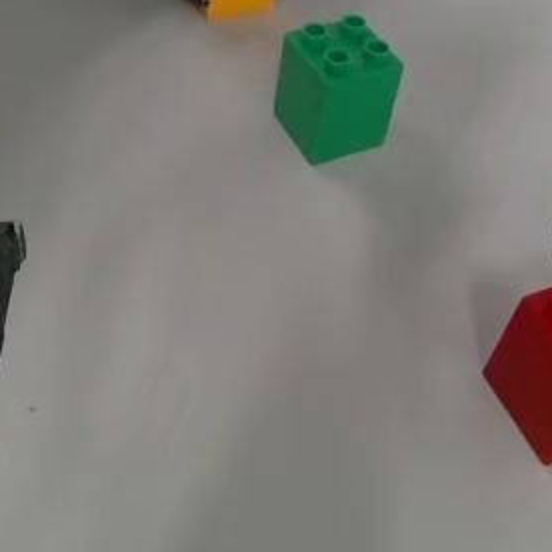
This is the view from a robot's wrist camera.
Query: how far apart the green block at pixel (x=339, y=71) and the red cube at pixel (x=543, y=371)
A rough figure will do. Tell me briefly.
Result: Approximately 11 cm.
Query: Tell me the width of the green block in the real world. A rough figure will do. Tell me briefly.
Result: Probably around 5 cm.
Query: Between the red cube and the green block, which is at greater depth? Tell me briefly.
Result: The green block is the more distant one.
